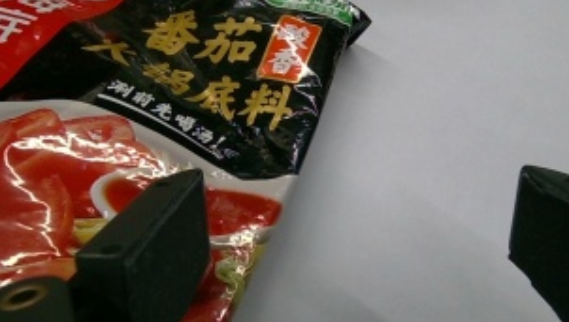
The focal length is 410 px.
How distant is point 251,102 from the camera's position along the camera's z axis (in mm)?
147

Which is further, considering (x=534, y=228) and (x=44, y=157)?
(x=44, y=157)

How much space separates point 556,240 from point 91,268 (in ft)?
0.273

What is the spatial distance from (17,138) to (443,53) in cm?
18.9

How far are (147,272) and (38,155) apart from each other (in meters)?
0.069

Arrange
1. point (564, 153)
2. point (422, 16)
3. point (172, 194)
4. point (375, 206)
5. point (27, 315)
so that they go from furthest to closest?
point (422, 16) → point (564, 153) → point (375, 206) → point (172, 194) → point (27, 315)

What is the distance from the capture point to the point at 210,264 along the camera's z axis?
0.356 ft

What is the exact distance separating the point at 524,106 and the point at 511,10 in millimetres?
88

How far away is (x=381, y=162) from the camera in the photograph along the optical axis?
0.538 ft

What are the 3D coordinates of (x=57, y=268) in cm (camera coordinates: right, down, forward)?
(-5.2, 2.5, 10.0)

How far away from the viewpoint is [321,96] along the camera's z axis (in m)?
0.149

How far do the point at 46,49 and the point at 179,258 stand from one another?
0.107 meters

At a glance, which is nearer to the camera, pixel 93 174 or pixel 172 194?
pixel 172 194

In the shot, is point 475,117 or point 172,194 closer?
point 172,194

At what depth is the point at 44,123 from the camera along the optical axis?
0.122 metres

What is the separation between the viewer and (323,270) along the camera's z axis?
0.136 meters

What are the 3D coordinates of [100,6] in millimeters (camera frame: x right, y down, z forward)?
(-74, -63, 174)

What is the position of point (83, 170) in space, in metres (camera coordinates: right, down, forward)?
(-0.054, 0.003, 0.116)

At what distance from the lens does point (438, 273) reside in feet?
0.448

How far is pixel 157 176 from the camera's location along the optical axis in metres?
0.123

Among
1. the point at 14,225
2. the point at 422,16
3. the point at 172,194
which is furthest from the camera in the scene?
the point at 422,16

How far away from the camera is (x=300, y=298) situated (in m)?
0.130

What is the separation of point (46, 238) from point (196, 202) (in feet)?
0.143
